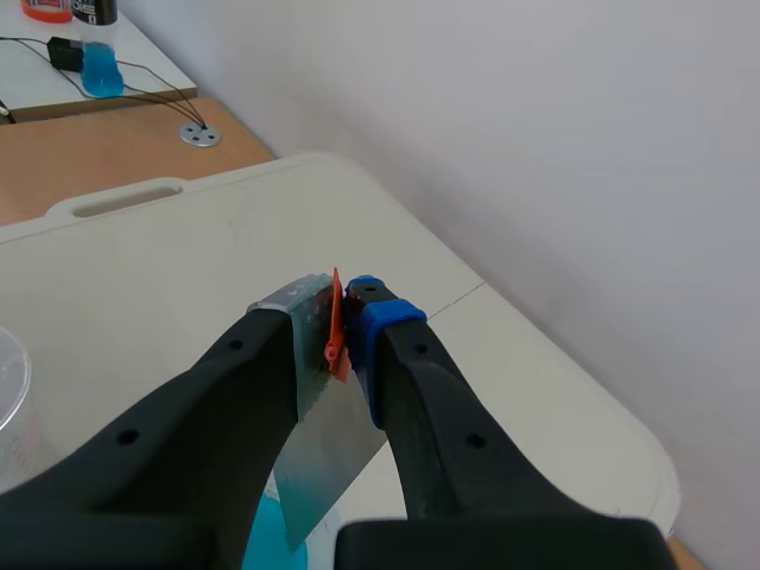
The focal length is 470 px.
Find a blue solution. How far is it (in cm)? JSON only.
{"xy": [101, 77], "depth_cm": 84.1}
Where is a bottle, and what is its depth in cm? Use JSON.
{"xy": [93, 26], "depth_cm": 77.6}
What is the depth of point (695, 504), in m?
0.62
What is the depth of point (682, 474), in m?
0.61
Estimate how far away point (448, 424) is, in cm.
6.9
